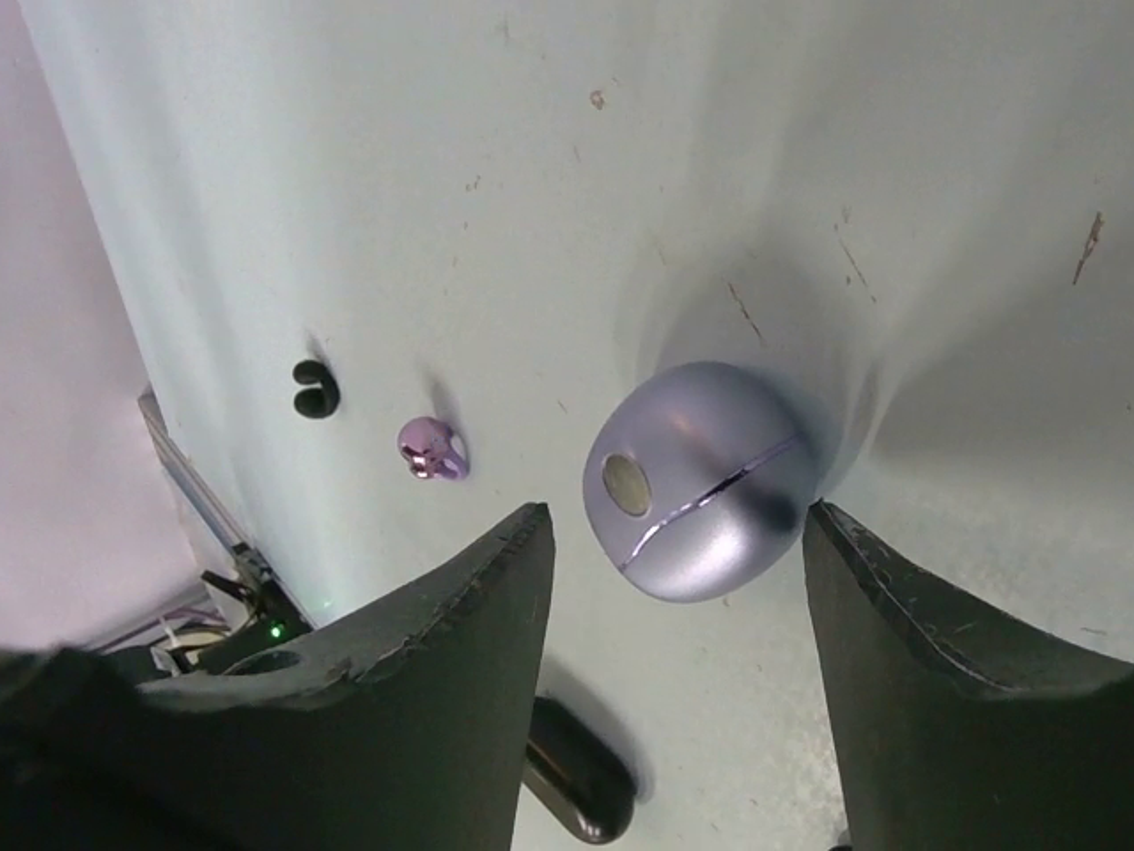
To get to the black earbud in this view, which way must the shiny lilac-grey oval charging case near x=704, y=465 slide, left or right?
a: right
b: left
-> b
Is the shiny lilac-grey oval charging case near x=704, y=465 too wide to grasp if the fingers open to 2 cm?
a: No
b: Yes
-> b
With the camera as the reference point, is the shiny lilac-grey oval charging case near x=704, y=465 closer or farther than the black earbud?
a: closer
b: farther
-> a
